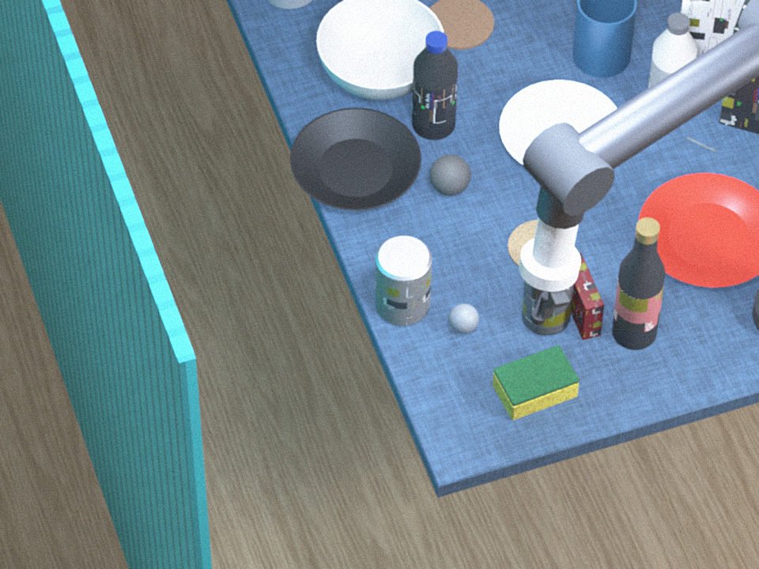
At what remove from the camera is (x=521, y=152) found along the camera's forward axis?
4.133 m

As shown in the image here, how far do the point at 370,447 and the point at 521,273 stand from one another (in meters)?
1.310

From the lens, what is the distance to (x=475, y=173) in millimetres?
4127

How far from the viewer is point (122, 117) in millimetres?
5153

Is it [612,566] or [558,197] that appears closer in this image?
[558,197]

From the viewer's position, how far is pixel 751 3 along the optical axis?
341.2cm

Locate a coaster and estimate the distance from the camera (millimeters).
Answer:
[464, 22], 4285 millimeters

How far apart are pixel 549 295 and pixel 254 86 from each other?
5.894 ft

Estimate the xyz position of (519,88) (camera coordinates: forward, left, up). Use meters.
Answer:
(4.218, -0.198, 0.278)

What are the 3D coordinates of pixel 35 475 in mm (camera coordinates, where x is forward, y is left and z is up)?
(4721, 545, -303)

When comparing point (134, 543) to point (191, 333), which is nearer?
point (134, 543)

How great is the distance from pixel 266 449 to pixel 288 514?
0.128m

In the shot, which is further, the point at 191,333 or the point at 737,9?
the point at 191,333

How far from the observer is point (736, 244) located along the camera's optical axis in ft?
13.295

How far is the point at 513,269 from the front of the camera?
4030 millimetres

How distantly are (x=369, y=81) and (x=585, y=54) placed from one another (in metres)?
0.307

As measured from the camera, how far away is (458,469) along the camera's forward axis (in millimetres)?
3841

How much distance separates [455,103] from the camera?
413.0cm

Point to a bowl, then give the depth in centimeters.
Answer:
(375, 45), 425.6 centimeters
